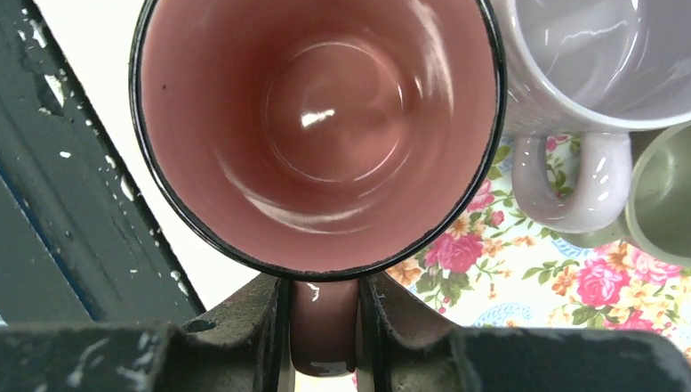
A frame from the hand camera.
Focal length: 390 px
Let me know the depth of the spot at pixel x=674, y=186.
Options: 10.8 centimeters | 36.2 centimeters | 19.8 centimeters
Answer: 19.8 centimeters
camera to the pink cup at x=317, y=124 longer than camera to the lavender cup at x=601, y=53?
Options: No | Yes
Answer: No
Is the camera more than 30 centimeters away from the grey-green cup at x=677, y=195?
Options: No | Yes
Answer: No
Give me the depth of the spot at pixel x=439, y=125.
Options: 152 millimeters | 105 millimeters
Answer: 105 millimeters
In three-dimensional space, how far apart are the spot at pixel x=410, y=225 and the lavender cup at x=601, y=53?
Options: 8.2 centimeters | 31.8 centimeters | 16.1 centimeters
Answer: 16.1 centimeters
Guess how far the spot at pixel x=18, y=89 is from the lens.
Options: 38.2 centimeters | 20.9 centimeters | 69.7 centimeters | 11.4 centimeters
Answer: 20.9 centimeters
